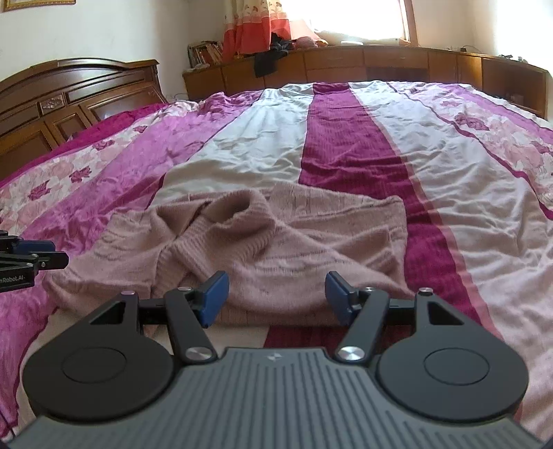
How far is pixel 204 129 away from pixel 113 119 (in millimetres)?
704

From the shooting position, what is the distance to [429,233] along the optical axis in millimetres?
255

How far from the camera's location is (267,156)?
20.65 inches

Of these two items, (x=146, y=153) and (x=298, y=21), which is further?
(x=298, y=21)

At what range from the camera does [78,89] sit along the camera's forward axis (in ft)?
3.39

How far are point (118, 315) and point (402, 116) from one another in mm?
735

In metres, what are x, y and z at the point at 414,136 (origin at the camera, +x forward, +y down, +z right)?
(0.478, -0.172, 0.299)

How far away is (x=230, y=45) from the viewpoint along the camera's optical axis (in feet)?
6.91

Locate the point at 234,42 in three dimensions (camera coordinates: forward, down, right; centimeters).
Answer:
(209.2, -170.1, -39.3)

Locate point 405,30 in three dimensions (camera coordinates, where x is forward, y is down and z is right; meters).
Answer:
(1.894, -1.928, 1.345)

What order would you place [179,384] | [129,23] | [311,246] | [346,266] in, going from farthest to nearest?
1. [129,23]
2. [311,246]
3. [346,266]
4. [179,384]

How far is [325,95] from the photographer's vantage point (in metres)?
1.04

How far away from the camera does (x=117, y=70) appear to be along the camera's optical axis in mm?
1318

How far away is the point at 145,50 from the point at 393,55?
212.1cm

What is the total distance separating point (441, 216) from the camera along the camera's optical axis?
270 mm

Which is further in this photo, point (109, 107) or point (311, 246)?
point (109, 107)

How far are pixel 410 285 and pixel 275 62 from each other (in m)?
2.29

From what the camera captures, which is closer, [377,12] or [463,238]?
[463,238]

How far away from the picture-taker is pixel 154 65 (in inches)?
66.27

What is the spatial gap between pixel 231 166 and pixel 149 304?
1.396 feet

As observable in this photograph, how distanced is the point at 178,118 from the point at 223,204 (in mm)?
1020

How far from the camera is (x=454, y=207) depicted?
0.892ft

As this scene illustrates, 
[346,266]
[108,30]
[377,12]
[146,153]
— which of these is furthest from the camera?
[377,12]
